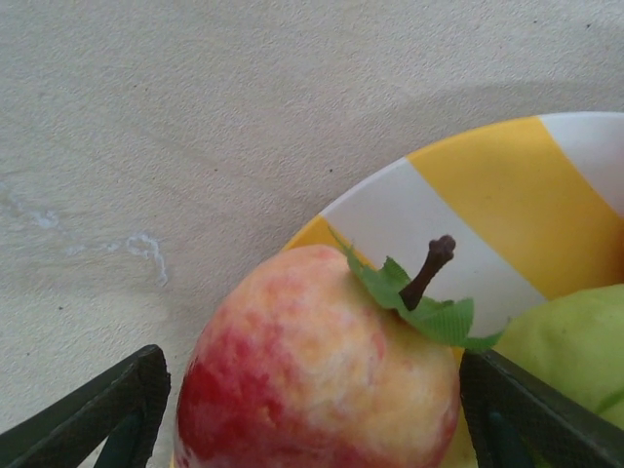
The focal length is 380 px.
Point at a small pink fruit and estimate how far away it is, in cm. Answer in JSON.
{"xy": [306, 375], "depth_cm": 6.5}
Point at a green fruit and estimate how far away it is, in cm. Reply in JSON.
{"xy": [568, 340], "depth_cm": 7.7}
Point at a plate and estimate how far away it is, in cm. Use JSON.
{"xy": [525, 192], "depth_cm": 11.5}
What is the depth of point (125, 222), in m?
0.12
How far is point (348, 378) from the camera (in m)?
0.07
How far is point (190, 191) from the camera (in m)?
0.12
